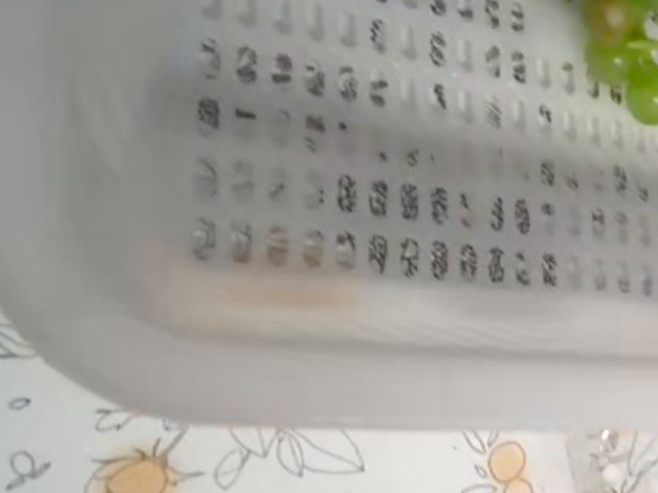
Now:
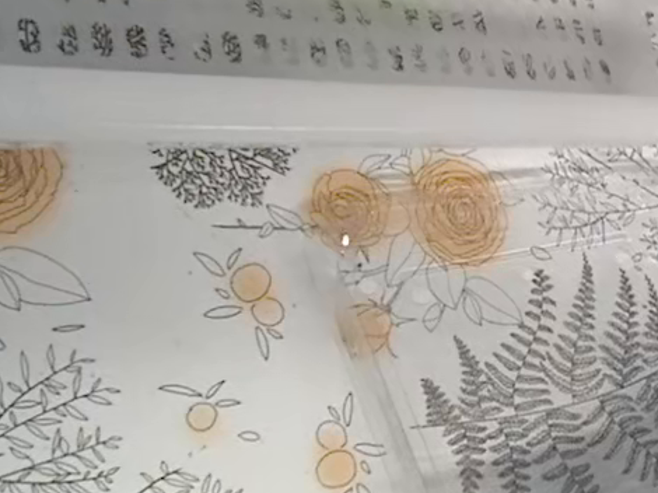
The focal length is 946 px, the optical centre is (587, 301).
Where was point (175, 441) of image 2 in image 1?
out of view
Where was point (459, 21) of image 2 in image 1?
out of view
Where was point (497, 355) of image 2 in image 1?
out of view
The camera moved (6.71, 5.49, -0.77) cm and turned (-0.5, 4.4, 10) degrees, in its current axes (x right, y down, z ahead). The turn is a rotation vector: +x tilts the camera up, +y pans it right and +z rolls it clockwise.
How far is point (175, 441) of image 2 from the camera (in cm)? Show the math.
In image 1: out of view, so can't triangulate
Depth by eye ≈ 27.4 cm
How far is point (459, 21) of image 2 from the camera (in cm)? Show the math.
In image 1: out of view, so can't triangulate
Depth by eye ≈ 36.3 cm
